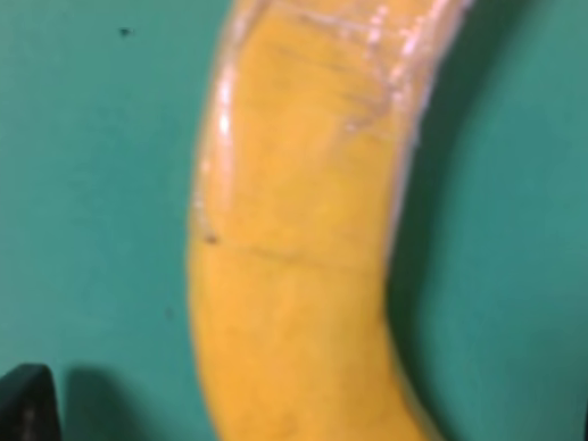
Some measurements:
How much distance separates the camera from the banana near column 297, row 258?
Roughly 0.099 m from the viewpoint.
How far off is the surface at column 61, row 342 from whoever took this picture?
Around 0.132 m.
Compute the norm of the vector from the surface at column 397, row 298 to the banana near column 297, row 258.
Best guess: 0.042 m.
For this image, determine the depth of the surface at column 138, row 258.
I'd estimate 0.131 m.
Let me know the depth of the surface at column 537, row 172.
It's about 0.134 m away.
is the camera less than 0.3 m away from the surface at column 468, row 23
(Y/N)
Y
